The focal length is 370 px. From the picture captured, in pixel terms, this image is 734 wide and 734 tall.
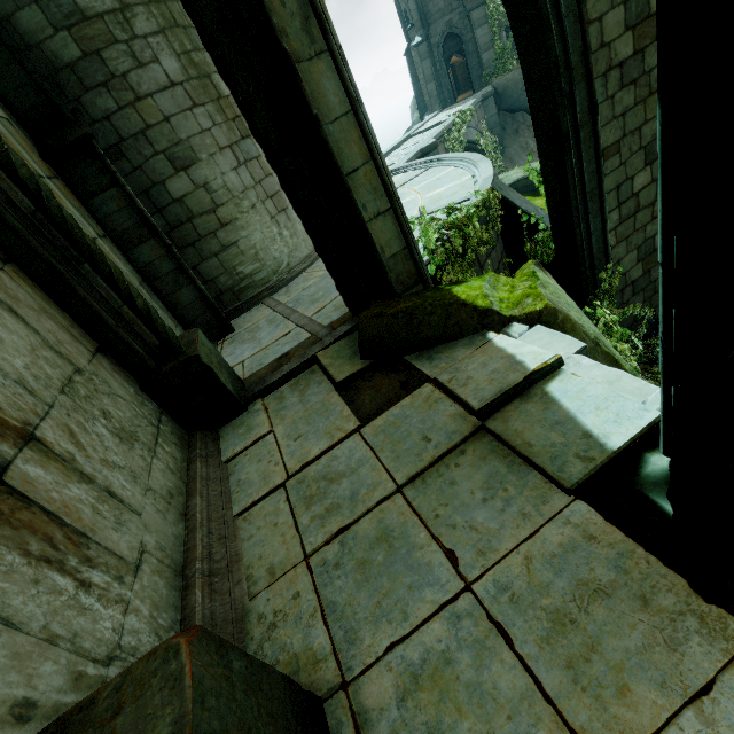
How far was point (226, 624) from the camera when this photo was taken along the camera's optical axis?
2.36 metres

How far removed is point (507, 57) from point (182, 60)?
73.8 feet

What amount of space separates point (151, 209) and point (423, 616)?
8046 mm

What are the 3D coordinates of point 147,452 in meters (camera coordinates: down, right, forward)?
(0.75, -1.93, 3.23)

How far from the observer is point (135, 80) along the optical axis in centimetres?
632

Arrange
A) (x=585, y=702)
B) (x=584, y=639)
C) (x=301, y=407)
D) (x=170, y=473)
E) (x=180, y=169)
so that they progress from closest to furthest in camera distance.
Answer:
(x=585, y=702) < (x=584, y=639) < (x=170, y=473) < (x=301, y=407) < (x=180, y=169)

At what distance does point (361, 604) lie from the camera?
2152mm

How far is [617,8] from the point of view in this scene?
4.45m

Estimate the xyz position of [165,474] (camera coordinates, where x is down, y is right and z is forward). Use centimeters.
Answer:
(96, -180, 328)

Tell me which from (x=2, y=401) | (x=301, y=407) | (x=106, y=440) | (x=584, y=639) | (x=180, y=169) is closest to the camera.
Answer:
(x=584, y=639)

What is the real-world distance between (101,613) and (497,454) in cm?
245

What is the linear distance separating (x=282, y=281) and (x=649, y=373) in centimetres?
747

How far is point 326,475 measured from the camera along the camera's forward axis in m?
3.06

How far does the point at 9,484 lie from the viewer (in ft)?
6.13

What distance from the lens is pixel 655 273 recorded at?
6.61m

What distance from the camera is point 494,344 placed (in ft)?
11.1

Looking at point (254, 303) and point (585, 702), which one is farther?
point (254, 303)

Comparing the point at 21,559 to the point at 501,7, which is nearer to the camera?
the point at 21,559

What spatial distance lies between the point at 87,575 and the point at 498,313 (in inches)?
147

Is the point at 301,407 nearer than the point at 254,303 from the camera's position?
Yes

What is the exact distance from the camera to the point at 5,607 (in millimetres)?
1516

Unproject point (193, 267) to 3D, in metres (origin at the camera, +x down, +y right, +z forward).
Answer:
(-2.08, -3.65, 7.71)

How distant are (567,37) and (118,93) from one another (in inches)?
273
